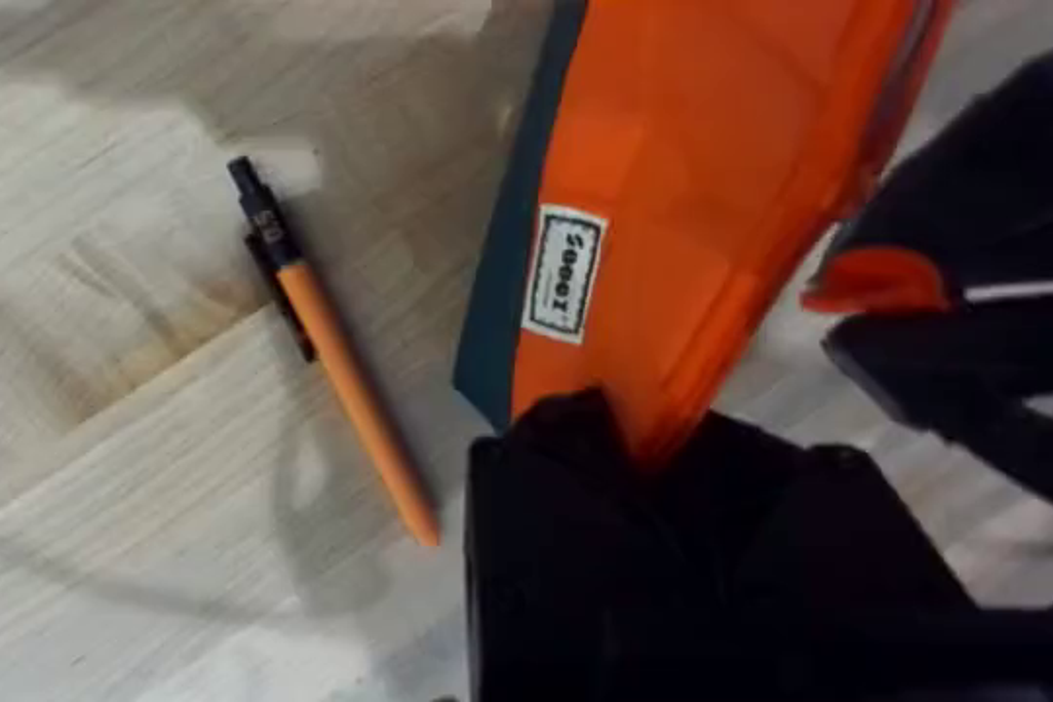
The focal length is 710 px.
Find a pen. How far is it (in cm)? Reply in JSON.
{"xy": [301, 301], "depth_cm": 21.7}
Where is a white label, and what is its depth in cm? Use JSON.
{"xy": [570, 231], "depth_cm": 19.1}
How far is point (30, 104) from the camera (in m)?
0.19
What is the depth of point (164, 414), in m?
0.22
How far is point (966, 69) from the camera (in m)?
0.27
